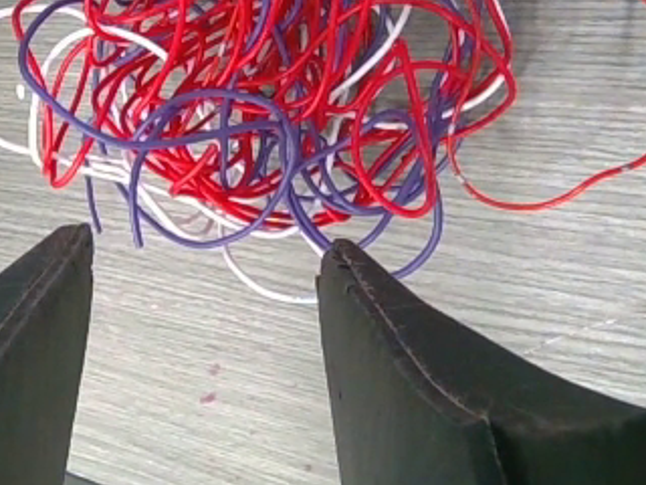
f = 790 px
between pixel x=469, y=79 and pixel x=221, y=405 which is further from camera
Pixel x=221, y=405.
Quick sanity check: pixel x=136, y=269 more than 20 centimetres out from the camera? Return a boolean.
True
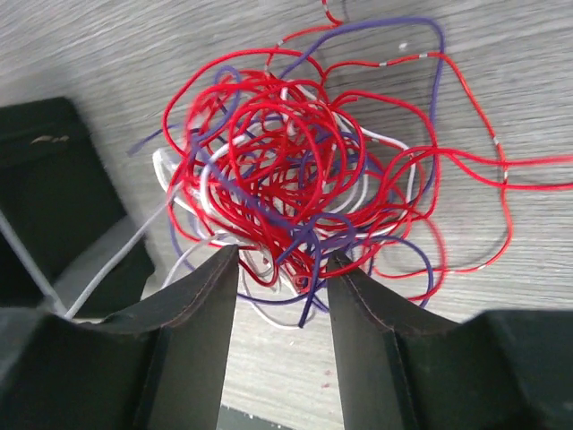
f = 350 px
between pixel x=179, y=216 and pixel x=199, y=36 which is further from camera
Pixel x=179, y=216.
Quick sanity check: pixel x=308, y=369 more than 50 centimetres out from the camera? Return a boolean.
False
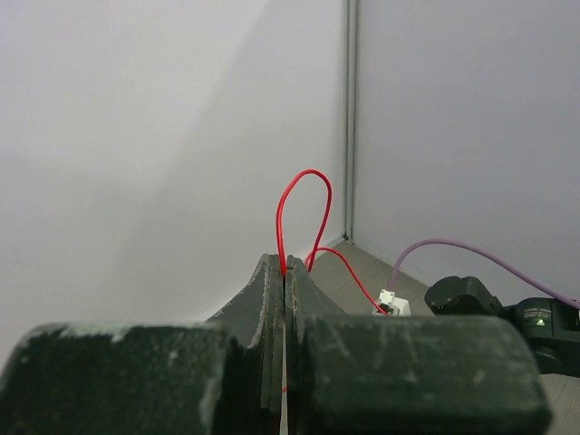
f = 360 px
between pixel x=117, y=140 and pixel x=370, y=217 which is further from camera
Pixel x=370, y=217.
Quick sanity check: pixel x=551, y=242 more than 100 centimetres out from the camera? Return a boolean.
False
